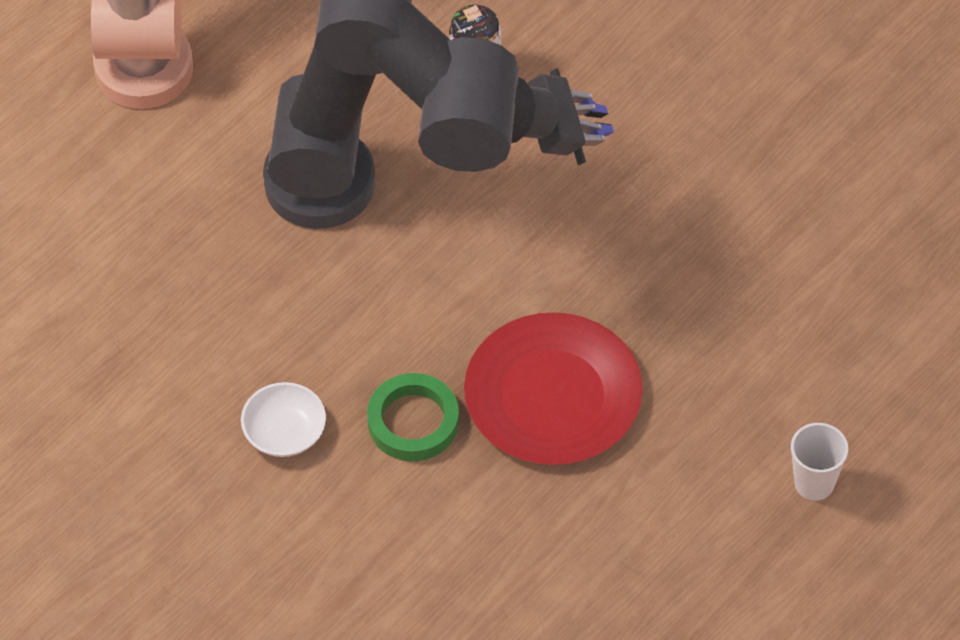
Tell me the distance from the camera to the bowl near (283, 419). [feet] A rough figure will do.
Approx. 14 feet.
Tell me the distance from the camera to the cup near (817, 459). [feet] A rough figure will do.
Approx. 13 feet.
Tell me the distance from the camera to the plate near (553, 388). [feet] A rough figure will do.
Approx. 14 feet.
